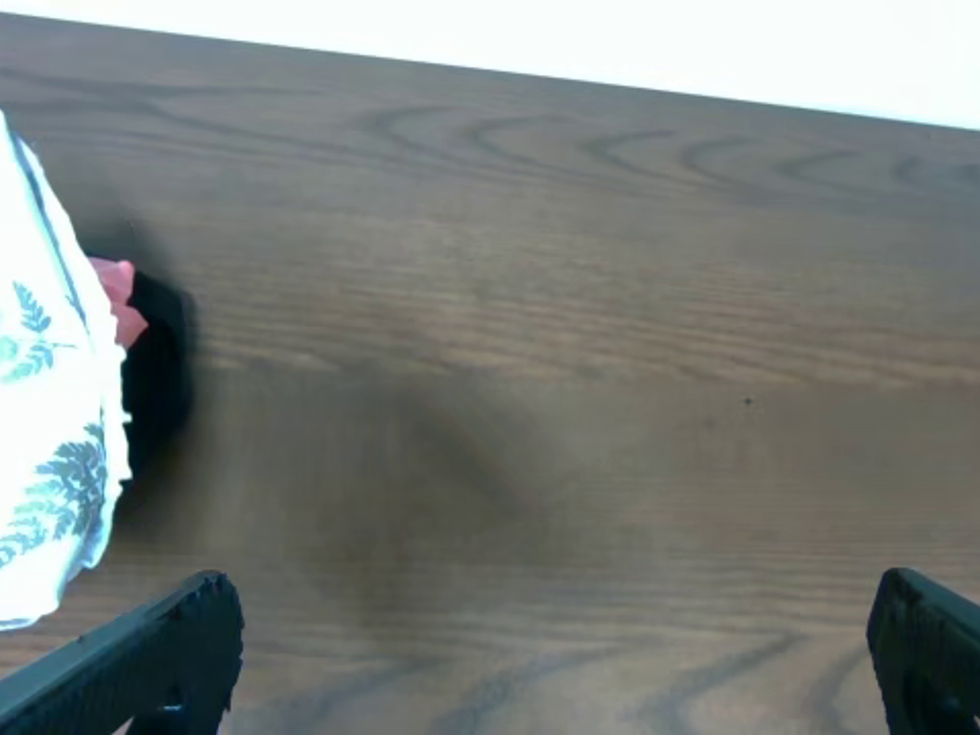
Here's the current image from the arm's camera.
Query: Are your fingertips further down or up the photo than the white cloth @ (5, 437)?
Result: Down
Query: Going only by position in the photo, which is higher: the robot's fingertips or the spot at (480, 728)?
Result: The robot's fingertips
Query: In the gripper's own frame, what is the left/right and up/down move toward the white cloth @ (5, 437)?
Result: Left 201 millimeters; down 59 millimeters
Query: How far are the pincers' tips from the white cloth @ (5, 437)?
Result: Approximately 251 millimeters
